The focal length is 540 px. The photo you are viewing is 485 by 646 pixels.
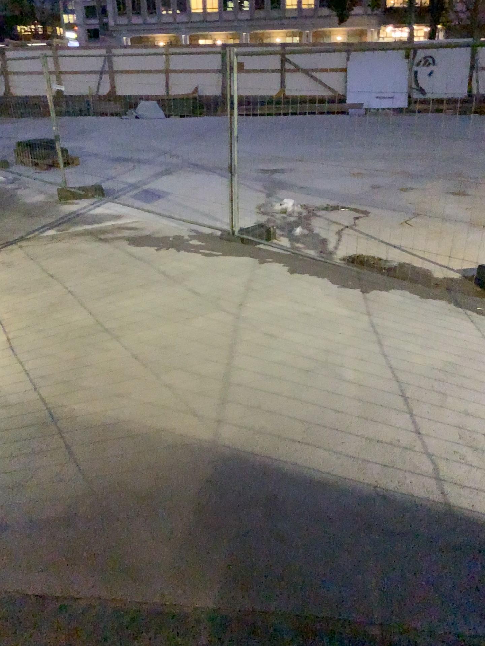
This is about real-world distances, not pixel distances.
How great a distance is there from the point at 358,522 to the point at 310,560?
0.83ft

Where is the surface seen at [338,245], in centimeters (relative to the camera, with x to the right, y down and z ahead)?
(88, -65, 486)

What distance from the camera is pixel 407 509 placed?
1.96 metres

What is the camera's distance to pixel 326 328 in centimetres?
358

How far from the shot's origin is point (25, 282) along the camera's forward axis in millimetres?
4703

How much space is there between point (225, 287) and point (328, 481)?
2484mm

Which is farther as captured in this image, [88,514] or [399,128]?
[399,128]

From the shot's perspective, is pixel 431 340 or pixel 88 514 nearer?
pixel 88 514

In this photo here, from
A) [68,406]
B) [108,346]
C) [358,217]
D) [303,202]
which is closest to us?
[68,406]

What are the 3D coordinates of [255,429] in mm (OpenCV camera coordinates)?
(64, 527, 2494)

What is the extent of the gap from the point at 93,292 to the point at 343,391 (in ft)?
7.96

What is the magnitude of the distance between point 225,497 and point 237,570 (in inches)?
14.1

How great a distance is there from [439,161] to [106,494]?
3.28 m

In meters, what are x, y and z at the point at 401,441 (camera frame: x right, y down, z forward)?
(0.71, 0.55, 2.36)

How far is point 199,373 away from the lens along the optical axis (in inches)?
119

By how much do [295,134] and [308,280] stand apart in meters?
1.37

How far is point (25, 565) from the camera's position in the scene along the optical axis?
1.74 m

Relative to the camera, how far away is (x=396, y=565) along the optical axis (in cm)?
172

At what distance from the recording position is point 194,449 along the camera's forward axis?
7.73 feet

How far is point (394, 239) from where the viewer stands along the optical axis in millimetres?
4438

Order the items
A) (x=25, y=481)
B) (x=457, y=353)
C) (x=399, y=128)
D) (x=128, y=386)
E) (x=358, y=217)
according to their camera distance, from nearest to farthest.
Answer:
(x=25, y=481)
(x=128, y=386)
(x=457, y=353)
(x=399, y=128)
(x=358, y=217)

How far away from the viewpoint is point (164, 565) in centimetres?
174

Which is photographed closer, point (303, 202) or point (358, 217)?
point (358, 217)
